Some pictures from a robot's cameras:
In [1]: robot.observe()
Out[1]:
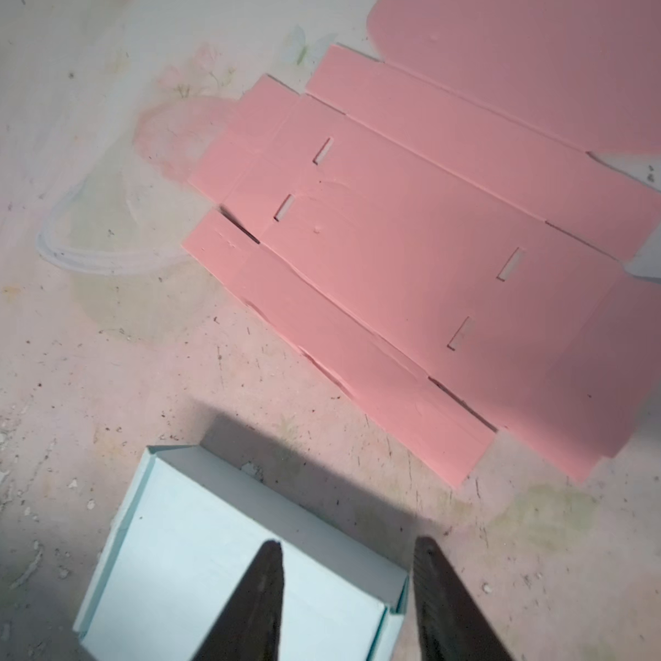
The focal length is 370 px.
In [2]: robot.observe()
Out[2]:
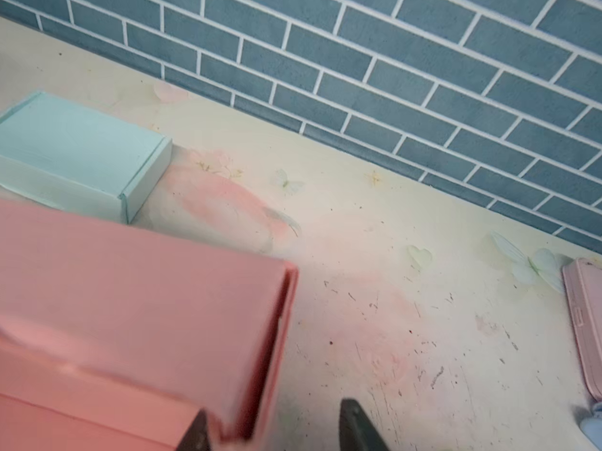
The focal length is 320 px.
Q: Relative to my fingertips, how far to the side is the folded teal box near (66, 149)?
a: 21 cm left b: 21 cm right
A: a
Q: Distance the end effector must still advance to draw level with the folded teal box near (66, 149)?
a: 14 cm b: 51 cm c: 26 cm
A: c
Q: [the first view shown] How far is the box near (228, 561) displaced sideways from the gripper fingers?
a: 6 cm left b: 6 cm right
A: a
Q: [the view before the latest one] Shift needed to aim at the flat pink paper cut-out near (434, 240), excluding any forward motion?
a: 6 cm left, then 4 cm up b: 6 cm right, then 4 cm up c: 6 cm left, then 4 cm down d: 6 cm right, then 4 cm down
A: b
